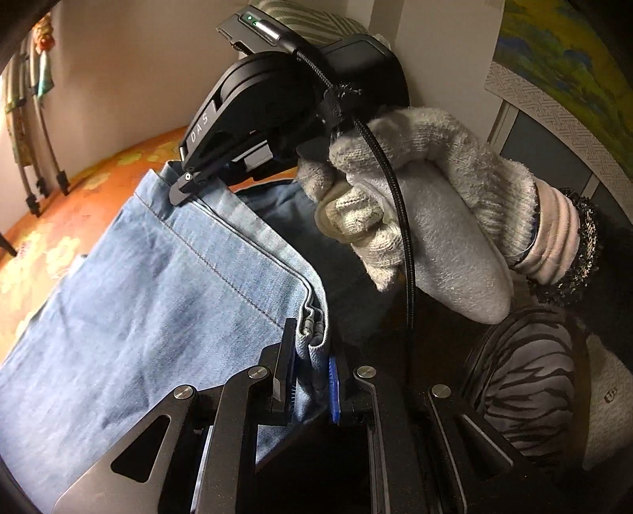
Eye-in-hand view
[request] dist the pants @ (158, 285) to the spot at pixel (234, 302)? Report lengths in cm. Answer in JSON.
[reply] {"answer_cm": 5.9}
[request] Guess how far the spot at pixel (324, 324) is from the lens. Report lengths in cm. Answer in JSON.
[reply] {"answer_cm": 10.7}
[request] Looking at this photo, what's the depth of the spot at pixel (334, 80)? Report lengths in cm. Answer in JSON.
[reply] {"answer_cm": 6.9}
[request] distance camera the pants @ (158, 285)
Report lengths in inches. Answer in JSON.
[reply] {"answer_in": 5.5}
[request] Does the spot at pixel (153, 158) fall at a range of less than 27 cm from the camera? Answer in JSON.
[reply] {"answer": false}
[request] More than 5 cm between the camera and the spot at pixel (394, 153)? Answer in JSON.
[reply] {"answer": true}
